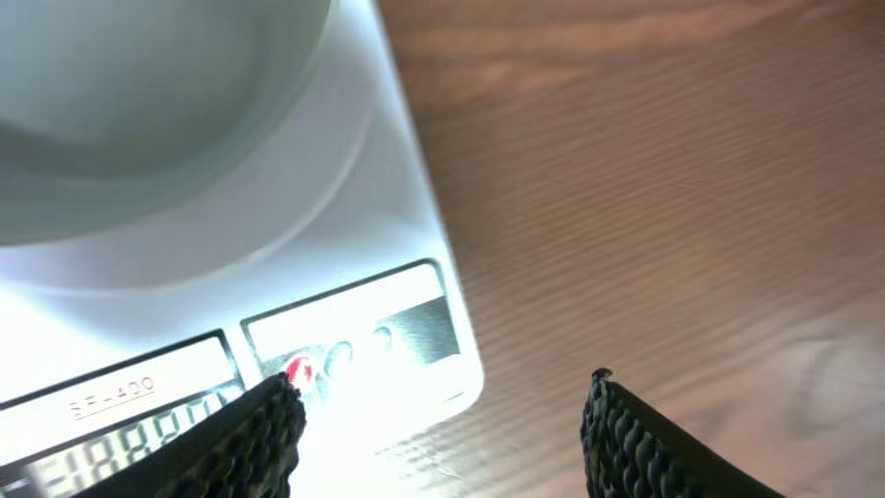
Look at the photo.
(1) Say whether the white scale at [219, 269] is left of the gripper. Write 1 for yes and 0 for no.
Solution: 1
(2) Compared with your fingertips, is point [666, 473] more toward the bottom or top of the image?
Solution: bottom
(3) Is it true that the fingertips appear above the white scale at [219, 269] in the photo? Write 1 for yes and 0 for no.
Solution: 0
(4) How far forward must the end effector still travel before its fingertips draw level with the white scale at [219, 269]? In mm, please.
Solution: 42 millimetres
